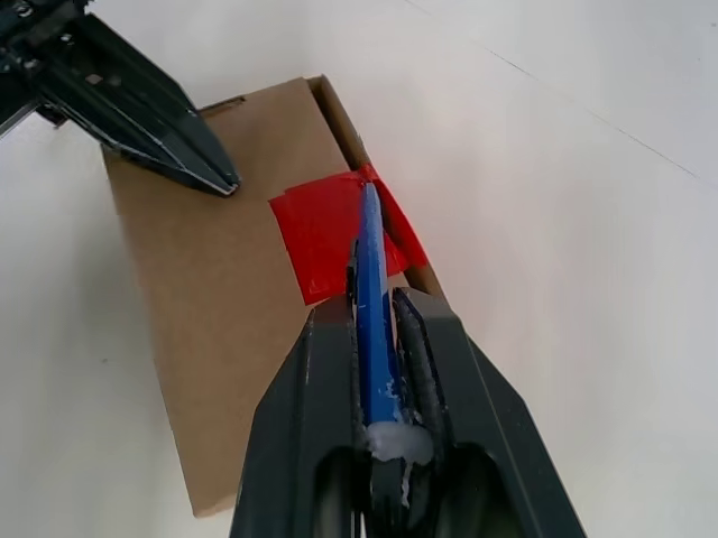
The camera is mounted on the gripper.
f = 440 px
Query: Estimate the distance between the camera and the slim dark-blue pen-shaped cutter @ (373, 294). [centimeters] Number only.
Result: 8.1
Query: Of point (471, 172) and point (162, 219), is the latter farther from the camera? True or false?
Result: false
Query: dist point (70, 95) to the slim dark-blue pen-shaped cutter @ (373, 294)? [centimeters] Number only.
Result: 13.2
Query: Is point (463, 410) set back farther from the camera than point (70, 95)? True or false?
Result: false
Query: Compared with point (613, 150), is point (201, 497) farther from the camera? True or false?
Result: false
